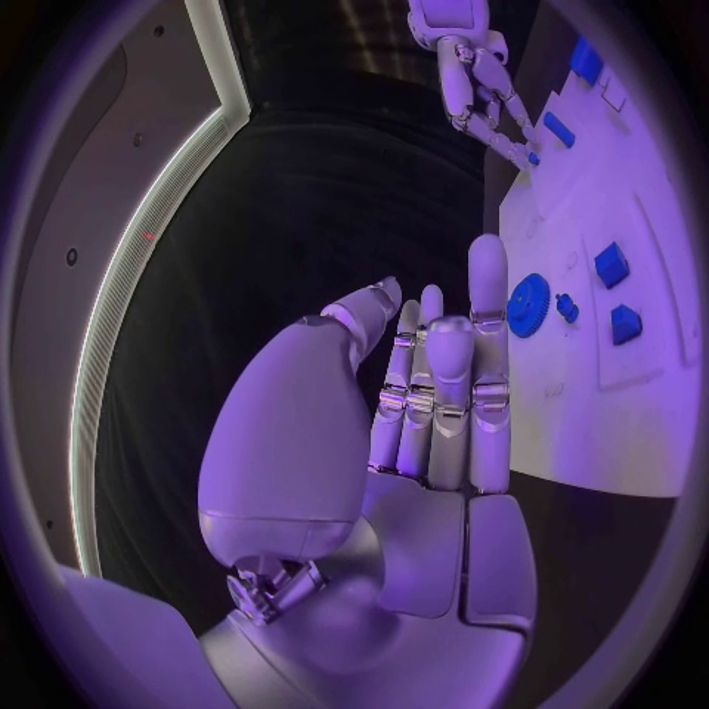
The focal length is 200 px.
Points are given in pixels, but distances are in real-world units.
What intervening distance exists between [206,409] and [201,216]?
79.7 centimetres

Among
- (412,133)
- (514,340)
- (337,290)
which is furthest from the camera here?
(412,133)

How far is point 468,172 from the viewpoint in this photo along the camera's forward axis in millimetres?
732

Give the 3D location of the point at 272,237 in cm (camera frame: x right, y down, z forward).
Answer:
(-31.6, -35.0, 66.5)

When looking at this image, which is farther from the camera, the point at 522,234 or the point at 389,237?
the point at 389,237

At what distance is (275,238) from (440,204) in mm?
650

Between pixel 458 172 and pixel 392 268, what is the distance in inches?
24.19

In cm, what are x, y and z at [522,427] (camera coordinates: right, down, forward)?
(15.9, 5.7, 14.8)

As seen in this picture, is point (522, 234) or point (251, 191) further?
point (251, 191)

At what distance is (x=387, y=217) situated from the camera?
652 millimetres

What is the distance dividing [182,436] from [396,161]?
4.093 feet

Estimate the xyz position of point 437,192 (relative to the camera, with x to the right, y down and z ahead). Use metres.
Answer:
(0.334, -0.531, 0.683)

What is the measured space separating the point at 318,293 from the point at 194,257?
657mm

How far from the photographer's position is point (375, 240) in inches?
24.90

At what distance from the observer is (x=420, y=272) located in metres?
0.605

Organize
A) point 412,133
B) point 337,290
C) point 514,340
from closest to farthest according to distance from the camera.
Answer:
1. point 514,340
2. point 337,290
3. point 412,133

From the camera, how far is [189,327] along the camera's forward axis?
62.1cm

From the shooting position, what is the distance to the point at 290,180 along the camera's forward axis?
2.398ft

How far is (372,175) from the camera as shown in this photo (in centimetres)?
71.0

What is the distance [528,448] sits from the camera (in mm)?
131

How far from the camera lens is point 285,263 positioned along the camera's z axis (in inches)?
25.00

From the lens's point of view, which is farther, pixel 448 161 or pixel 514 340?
pixel 448 161

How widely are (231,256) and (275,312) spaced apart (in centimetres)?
32.2
